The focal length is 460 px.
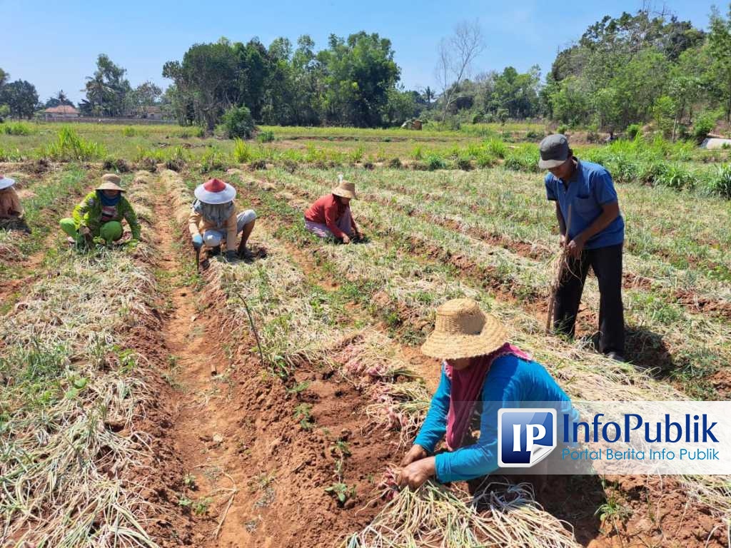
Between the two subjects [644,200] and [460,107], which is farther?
[460,107]

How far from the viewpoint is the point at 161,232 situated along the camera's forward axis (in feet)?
28.1

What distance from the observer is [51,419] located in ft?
9.65

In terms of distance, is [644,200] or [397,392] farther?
[644,200]

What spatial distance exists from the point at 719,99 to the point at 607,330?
1306 inches

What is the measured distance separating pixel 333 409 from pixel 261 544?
95 cm

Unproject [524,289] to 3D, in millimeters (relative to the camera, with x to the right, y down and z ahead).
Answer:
(1846, 178, 5293)

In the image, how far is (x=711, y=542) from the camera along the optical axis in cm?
212

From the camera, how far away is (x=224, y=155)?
755 inches

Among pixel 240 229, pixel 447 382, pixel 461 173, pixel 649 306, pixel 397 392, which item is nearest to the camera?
pixel 447 382

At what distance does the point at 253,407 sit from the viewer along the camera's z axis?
3.43 metres

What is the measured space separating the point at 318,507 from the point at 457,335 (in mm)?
1235

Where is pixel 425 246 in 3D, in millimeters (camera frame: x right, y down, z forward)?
(919, -424, 7020)

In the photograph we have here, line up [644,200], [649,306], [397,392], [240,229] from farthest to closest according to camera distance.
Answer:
[644,200] → [240,229] → [649,306] → [397,392]

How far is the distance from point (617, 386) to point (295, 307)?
9.61 feet

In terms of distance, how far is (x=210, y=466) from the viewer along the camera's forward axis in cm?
300

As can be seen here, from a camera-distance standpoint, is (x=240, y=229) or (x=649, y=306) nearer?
(x=649, y=306)

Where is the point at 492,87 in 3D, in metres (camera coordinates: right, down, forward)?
(18.61, -27.26, 66.50)

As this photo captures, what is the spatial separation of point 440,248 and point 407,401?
13.0 ft

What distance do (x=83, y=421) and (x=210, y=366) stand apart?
130cm

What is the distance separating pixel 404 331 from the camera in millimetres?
4441

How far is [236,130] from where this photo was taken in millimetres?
33281

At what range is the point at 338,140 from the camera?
112 ft
